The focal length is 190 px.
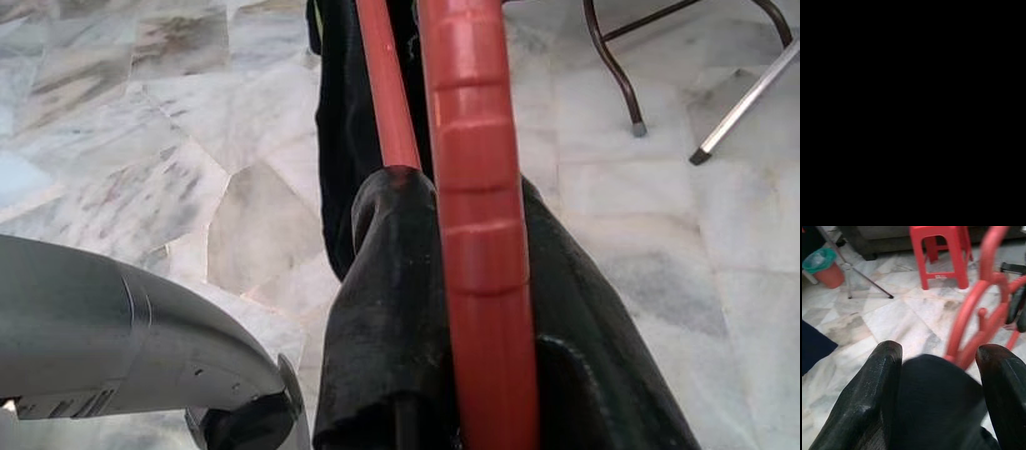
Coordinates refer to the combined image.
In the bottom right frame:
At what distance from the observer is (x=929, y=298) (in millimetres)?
1308

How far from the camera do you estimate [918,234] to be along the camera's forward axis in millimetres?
1068

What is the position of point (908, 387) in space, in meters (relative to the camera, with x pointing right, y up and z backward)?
(-0.003, -0.026, -0.100)

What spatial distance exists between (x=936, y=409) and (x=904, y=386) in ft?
0.068

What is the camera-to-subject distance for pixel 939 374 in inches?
4.05

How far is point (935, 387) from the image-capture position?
100 mm

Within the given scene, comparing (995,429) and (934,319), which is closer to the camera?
(995,429)

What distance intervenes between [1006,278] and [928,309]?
1.109 m

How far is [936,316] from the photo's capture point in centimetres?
120.1

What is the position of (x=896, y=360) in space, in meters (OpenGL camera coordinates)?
(-0.008, -0.010, -0.087)

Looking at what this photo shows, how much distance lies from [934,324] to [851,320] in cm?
64.8

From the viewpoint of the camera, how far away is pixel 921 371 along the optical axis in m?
0.104

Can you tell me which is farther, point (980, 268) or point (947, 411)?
point (980, 268)

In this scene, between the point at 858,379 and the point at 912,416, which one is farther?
the point at 912,416

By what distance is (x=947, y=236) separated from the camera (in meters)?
1.017

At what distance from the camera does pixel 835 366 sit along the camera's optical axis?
125.2 centimetres
